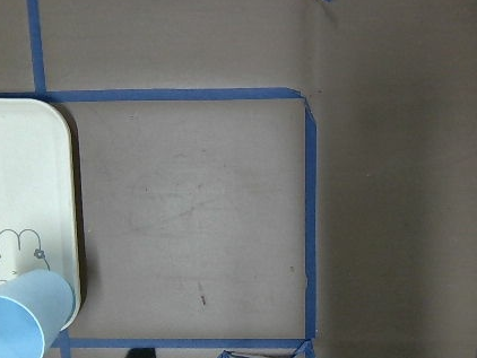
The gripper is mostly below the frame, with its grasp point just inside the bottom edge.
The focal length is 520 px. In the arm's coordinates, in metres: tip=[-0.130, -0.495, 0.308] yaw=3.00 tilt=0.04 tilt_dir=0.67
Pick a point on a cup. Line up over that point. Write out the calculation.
Cup: pixel (5, 330)
Spot straight below the gripper: (306, 183)
Gap right in the image ≈ -0.274 m
Gap up in the image ≈ -0.126 m
Image right, in the arm's axes = (cos(yaw), sin(yaw)) = (cos(3.00), sin(3.00)) = (-0.990, 0.141)
Image up, in the arm's axes = (-sin(yaw), cos(yaw)) = (-0.141, -0.990)
Move = gap right · image right + gap up · image up = -0.274 · (-0.990, 0.141) + (-0.126) · (-0.141, -0.990) = (0.289, 0.086) m
Target = tip + move = (-0.130, -0.495) + (0.289, 0.086) = (0.159, -0.409) m
Length of the move = √(0.289² + 0.086²) = 0.302 m
Lined up already (within 0.02 m)? 0.302 ≥ 0.02, so no
